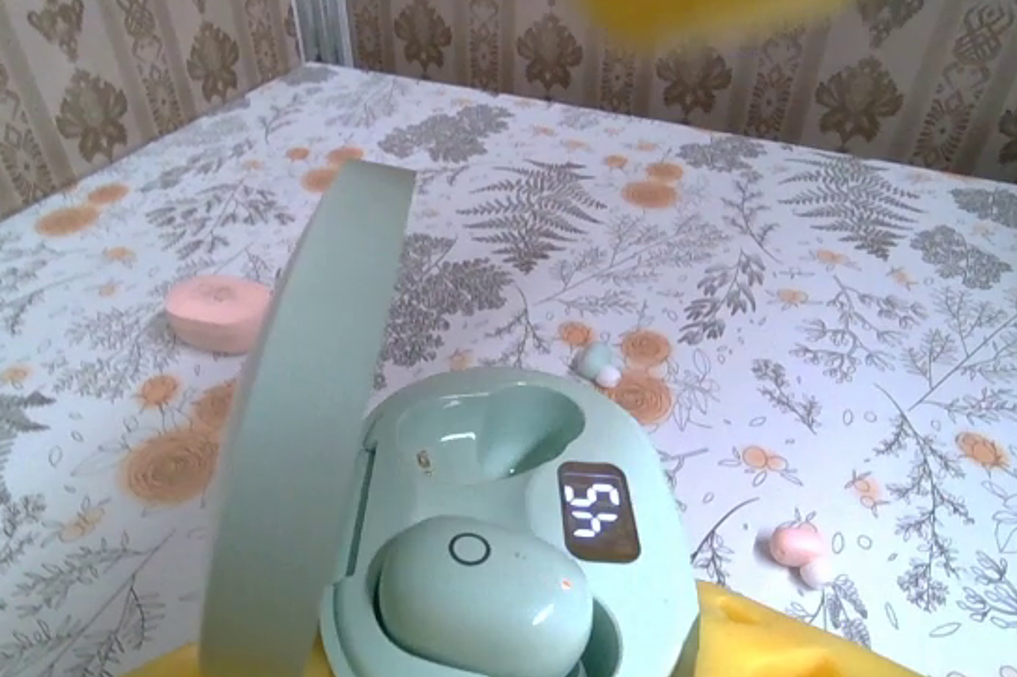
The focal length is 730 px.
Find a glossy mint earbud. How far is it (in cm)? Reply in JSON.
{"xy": [485, 603], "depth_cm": 6.6}
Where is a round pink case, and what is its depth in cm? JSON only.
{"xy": [217, 309], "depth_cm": 38.0}
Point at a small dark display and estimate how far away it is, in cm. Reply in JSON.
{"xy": [599, 511], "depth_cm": 8.3}
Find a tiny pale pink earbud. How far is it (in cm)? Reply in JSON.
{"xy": [801, 547], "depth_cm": 28.4}
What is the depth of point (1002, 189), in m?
0.534
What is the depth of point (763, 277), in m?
0.448
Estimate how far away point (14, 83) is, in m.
0.522
